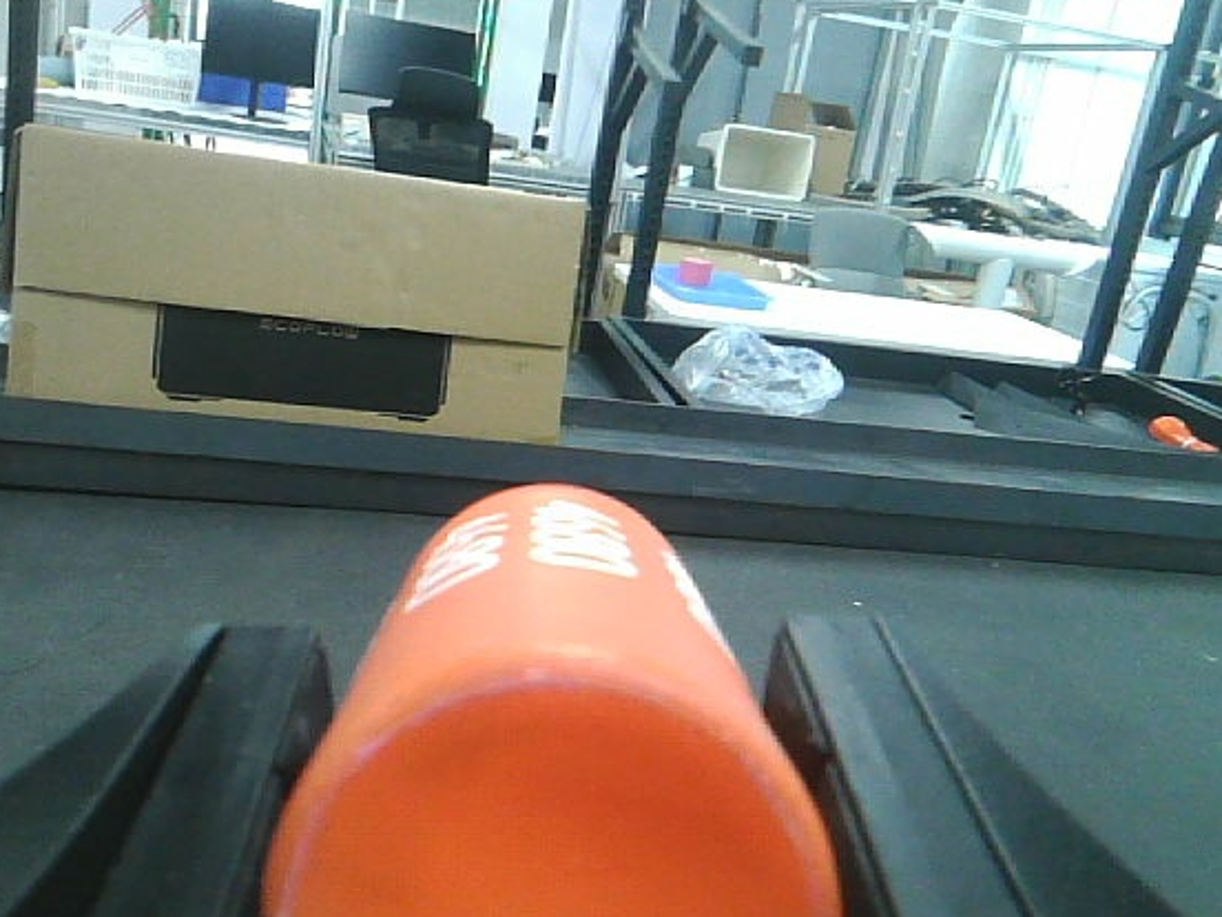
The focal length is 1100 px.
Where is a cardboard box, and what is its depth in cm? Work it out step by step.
Pixel: (204, 282)
Edges: (15, 258), (569, 323)
Apparent span = sqrt((569 - 15)^2 + (323 - 258)^2) = 558 px
Physical span ≈ 44.6 cm
Depth = focal length * physical span / apparent span = 1100 * 44.6 / 558 = 87.9 cm
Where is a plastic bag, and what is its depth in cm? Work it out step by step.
Pixel: (740, 371)
Edges: (677, 358), (841, 382)
Apparent span = sqrt((841 - 677)^2 + (382 - 358)^2) = 166 px
Physical span ≈ 25.6 cm
Depth = focal length * physical span / apparent span = 1100 * 25.6 / 166 = 169.6 cm
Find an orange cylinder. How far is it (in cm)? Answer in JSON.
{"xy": [547, 776], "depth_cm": 8.8}
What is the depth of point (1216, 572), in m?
1.101
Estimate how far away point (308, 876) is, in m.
0.084
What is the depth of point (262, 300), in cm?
90.2
